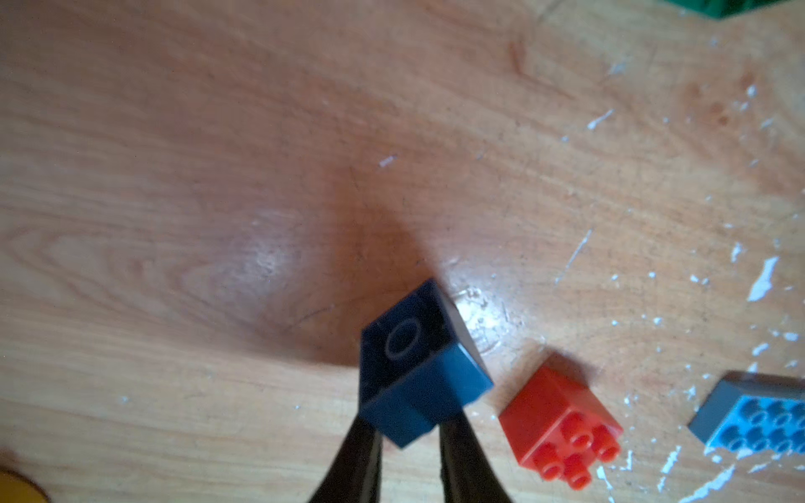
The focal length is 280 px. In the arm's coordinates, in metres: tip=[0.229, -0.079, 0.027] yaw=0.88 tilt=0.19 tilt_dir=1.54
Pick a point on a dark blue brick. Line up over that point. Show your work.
Dark blue brick: at (423, 372)
Going straight down, the gripper lands at: (406, 402)
Offset right in the image: about 0.001 m
Offset up in the image: about 0.028 m
Image right, in the arm's axes = (cos(yaw), sin(yaw)) = (cos(0.88), sin(0.88)) = (0.637, 0.771)
Image up, in the arm's axes = (-sin(yaw), cos(yaw)) = (-0.771, 0.637)
Move = offset right * image right + offset up * image up = 0.001 * (0.637, 0.771) + 0.028 * (-0.771, 0.637) = (-0.021, 0.019) m
Target = tip + move = (0.229, -0.079) + (-0.021, 0.019) = (0.208, -0.060) m
Distance to move = sqrt((-0.021)^2 + 0.019^2) = 0.028 m
Lined up to begin with (within 0.02 m)? 0.028 >= 0.02, so no
